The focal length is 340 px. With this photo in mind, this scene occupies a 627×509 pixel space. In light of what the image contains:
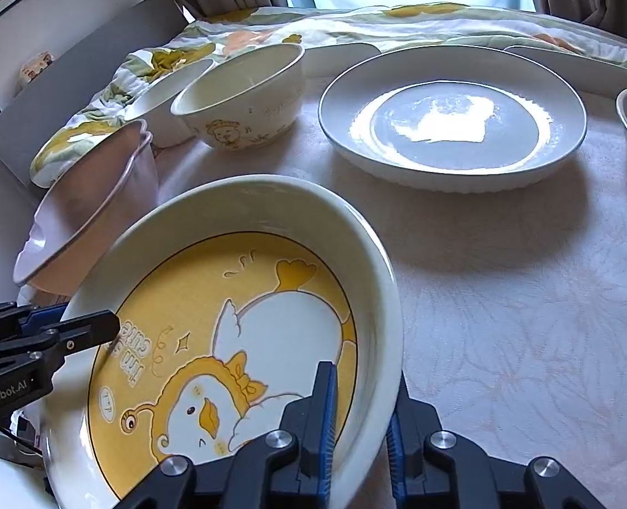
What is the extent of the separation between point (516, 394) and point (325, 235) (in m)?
0.10

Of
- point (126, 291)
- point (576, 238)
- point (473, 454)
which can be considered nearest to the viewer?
point (473, 454)

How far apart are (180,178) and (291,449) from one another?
26.2 cm

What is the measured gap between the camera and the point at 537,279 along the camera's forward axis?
0.13 m

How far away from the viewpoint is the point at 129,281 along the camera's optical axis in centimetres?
19.0

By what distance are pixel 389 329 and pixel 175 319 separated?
12.2 centimetres

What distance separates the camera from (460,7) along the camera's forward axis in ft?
2.47

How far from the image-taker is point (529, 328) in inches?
4.84

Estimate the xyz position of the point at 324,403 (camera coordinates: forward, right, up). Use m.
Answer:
(0.088, 0.002, -0.041)

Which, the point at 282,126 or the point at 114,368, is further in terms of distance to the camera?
the point at 282,126

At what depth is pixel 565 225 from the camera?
0.14 m

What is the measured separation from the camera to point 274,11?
119.7cm

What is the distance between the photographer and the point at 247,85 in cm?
28.6

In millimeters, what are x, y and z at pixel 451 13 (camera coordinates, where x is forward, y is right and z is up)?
(744, 366, 716)

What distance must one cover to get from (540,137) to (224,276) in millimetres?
216

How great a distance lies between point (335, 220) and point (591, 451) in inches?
5.66

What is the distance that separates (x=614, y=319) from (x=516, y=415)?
0.07 meters

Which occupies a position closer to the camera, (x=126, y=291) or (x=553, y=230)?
(x=553, y=230)

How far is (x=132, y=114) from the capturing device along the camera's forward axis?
0.32 meters

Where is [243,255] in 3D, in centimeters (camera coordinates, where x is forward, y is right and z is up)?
(17.4, -3.6, 0.0)

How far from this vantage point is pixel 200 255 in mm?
185

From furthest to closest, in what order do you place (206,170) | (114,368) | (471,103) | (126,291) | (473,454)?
(206,170) > (471,103) > (126,291) > (114,368) > (473,454)

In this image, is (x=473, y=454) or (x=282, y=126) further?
(x=282, y=126)
